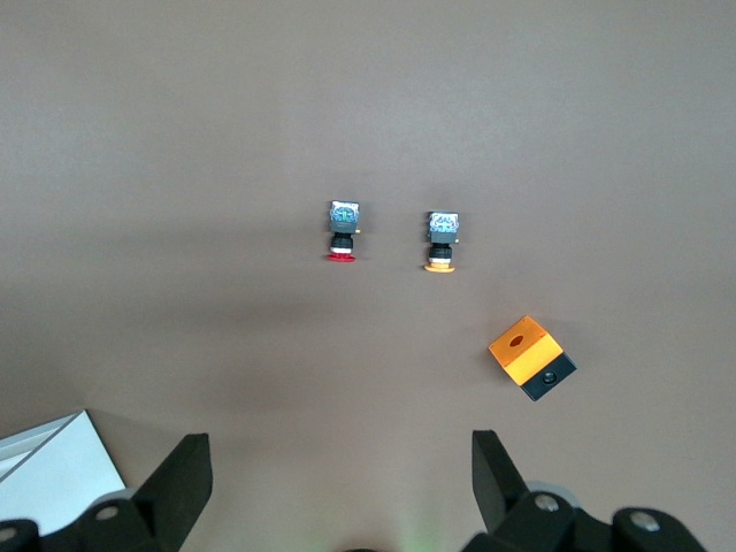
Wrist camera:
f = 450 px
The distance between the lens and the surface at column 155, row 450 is 25.9 in.
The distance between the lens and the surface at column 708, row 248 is 23.7 in.
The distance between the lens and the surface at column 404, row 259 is 23.6 in.
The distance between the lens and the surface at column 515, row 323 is 24.5 in.
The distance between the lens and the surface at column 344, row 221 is 22.0 in.
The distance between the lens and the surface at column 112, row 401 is 25.1 in.
